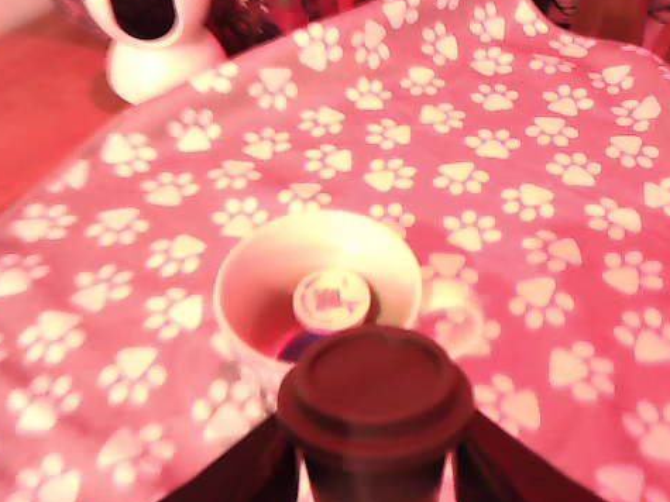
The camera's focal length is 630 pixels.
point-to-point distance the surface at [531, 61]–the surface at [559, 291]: 223 mm
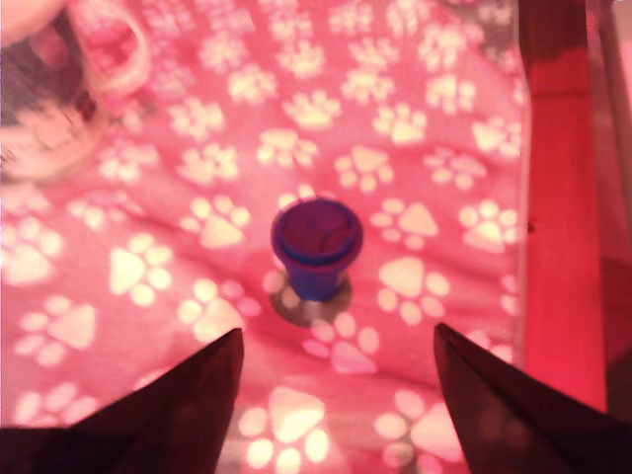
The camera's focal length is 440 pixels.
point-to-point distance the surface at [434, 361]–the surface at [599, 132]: 186 mm
